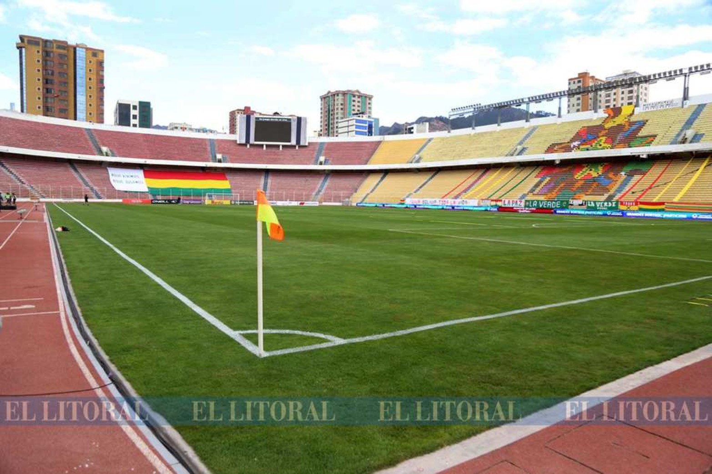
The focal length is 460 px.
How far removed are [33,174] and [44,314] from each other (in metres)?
69.0

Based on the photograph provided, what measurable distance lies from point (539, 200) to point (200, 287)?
1935 inches

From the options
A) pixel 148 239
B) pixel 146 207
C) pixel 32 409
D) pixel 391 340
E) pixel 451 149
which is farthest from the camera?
pixel 451 149

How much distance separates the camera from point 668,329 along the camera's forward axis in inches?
261

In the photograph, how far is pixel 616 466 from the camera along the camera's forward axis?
3.19 metres

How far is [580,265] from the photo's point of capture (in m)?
12.8

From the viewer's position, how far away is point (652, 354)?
18.1 ft

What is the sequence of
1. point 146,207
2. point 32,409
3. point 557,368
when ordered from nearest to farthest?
point 32,409, point 557,368, point 146,207

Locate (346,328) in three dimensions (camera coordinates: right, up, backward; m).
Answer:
(-0.13, -1.27, -6.38)

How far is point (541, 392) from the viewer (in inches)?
173

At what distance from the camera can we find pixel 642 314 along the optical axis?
7473mm

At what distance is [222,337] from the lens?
5969 mm

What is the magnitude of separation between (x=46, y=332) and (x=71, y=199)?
67495 mm

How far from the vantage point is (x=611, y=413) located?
3.99 metres

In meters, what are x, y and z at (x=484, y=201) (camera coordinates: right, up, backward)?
(15.86, 4.40, -56.84)

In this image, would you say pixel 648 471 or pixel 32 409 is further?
pixel 32 409

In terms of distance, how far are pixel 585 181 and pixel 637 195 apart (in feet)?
25.0

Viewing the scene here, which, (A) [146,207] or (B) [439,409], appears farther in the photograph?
(A) [146,207]

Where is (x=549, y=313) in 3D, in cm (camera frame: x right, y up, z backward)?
(314, -123, -747)

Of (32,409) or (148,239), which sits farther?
(148,239)

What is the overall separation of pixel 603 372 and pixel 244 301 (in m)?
5.49

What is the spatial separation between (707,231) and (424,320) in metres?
27.8

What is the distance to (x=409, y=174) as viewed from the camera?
7900 centimetres
